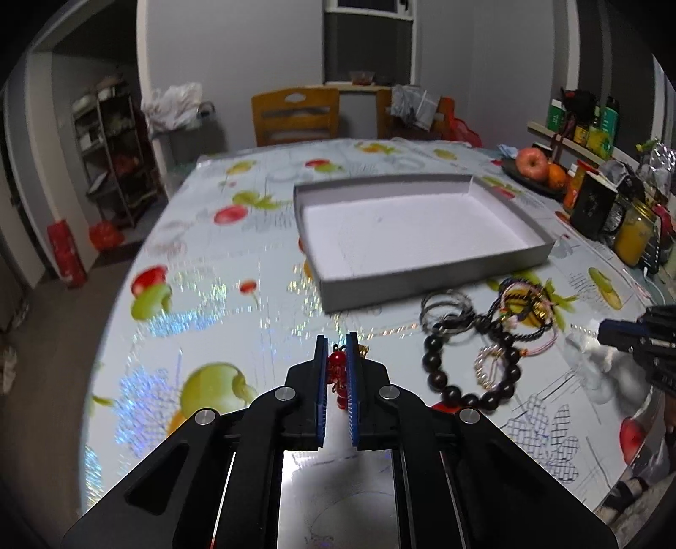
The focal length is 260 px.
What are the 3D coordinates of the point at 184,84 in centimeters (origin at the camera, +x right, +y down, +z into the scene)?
(-77.0, -98.0, 85.7)

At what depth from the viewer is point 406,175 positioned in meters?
0.349

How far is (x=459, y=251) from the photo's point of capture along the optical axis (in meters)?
0.274

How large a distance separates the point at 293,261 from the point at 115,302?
0.730 feet

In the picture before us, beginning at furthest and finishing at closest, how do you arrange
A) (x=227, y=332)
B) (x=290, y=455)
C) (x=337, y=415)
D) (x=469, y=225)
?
(x=469, y=225), (x=227, y=332), (x=337, y=415), (x=290, y=455)

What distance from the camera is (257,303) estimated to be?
0.223 meters

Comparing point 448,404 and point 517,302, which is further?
point 517,302

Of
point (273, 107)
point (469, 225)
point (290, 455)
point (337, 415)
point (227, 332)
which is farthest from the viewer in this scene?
point (273, 107)

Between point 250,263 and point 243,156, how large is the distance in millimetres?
426

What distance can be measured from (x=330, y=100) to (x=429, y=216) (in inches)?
40.37

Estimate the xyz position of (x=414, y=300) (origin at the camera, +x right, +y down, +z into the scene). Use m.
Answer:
(0.068, 0.019, 0.224)

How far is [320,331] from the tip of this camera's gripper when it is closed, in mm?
73

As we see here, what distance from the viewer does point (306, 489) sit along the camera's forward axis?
11.5 centimetres

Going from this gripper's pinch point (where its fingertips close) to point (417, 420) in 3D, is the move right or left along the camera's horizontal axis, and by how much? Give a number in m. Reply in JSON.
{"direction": "right", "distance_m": 0.022}

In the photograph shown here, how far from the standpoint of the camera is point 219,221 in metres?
0.330

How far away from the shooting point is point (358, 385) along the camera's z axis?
0.254 feet

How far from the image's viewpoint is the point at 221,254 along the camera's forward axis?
27.6 centimetres

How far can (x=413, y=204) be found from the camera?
1.151ft

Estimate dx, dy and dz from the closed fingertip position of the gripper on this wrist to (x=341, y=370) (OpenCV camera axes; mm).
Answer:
(2, 7, -15)

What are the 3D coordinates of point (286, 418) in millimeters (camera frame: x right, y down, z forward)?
(-15, 41, 67)

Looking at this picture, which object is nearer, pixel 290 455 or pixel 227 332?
pixel 290 455

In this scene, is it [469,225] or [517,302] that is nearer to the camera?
[517,302]

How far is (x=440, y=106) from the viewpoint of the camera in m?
1.048

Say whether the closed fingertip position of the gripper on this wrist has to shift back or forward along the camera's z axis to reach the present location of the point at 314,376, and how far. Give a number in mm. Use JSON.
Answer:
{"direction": "back", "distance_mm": 47}

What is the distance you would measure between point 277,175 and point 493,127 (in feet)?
4.297

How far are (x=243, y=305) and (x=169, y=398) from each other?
105mm

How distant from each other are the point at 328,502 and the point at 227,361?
0.125m
